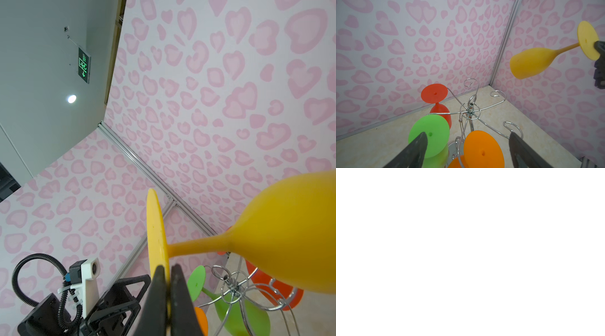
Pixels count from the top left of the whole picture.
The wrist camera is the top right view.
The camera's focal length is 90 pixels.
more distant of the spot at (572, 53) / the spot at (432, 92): The spot at (572, 53)
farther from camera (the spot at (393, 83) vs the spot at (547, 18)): The spot at (547, 18)
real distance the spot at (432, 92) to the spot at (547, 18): 73.8 centimeters
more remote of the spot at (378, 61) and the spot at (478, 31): The spot at (478, 31)
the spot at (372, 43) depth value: 36.5 centimeters
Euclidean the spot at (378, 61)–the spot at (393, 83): 11.7 centimeters
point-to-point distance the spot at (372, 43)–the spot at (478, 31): 52.8 centimeters
